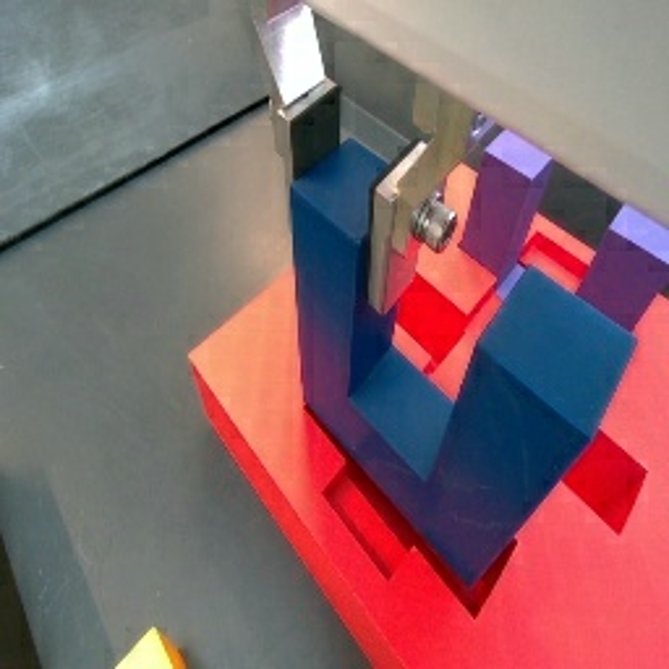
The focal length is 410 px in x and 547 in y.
- distance from point (x=565, y=597) to point (x=165, y=30)?
1. 27.1 centimeters 2. 47.4 centimeters
- 2
- I need to know if point (x=550, y=265) is closer than 52 centimeters to the camera.
1. Yes 2. No
- 1
- What is the true 3D distance from point (x=61, y=557) to point (x=398, y=646)?
1. 48.5 centimeters 2. 18.8 centimeters 3. 30.2 centimeters 4. 77.9 centimeters
- 2
- What's the depth of point (x=61, y=557) in this frame?
1. 35.8 centimeters 2. 22.5 centimeters 3. 57.0 centimeters 4. 90.8 centimeters
- 2
- Estimate the real-world distance between point (x=469, y=176) and point (x=58, y=333).
1. 32.0 centimeters 2. 57.9 centimeters 3. 104.8 centimeters
- 1
